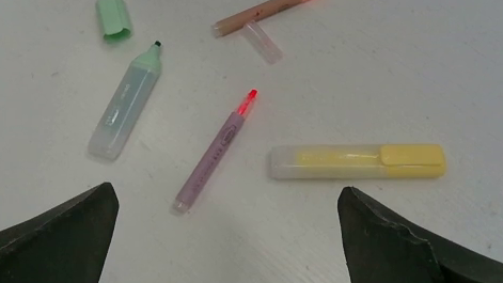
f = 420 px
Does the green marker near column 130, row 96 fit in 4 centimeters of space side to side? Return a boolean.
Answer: true
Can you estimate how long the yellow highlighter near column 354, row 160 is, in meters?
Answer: 0.12 meters
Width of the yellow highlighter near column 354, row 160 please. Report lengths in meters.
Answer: 0.02 meters
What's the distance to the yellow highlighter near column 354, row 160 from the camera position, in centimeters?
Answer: 28 centimeters
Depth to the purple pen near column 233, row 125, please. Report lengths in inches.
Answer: 12 inches
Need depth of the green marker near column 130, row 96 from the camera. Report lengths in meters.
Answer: 0.31 meters
